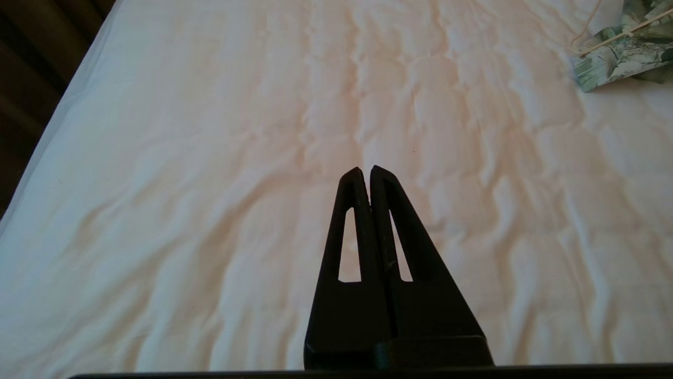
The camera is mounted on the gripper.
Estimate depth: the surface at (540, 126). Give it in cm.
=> roughly 36.9 cm
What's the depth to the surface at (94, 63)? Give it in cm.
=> roughly 47.2 cm
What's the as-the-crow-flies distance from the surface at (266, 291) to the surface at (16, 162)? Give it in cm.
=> roughly 121.4 cm
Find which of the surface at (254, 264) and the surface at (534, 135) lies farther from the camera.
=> the surface at (534, 135)
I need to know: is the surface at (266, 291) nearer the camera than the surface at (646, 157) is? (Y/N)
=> Y
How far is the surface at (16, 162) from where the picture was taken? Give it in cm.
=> roughly 104.2 cm
